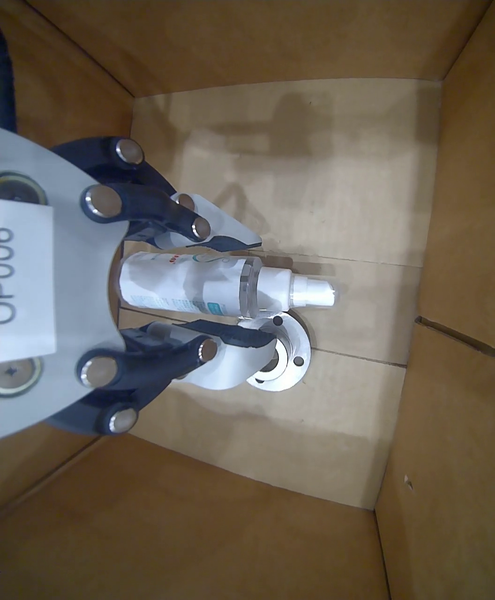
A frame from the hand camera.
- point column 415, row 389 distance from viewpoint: 0.117 m
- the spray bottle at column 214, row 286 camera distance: 0.114 m
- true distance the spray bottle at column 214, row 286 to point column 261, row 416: 0.107 m
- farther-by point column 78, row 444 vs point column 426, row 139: 0.038 m
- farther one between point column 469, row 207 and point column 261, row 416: Point column 261, row 416
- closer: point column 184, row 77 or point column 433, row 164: Point column 433, row 164
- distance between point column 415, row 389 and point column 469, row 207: 0.093 m
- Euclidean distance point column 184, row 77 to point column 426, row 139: 0.165 m
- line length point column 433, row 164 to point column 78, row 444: 0.319 m
